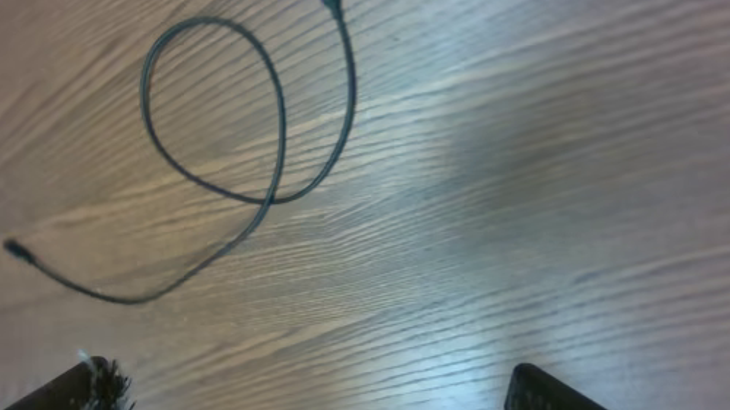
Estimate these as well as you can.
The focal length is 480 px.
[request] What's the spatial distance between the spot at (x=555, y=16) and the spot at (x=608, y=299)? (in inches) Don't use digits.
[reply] Eight inches
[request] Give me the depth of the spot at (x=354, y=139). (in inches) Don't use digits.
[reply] Fourteen inches
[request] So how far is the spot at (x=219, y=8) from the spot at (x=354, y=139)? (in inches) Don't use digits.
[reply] Six inches
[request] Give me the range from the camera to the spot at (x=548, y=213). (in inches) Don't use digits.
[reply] Thirteen inches
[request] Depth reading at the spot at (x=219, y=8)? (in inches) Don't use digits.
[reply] Fourteen inches
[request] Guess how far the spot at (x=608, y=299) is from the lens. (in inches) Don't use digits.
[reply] Fourteen inches
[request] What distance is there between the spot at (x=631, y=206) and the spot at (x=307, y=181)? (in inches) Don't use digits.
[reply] Nine inches
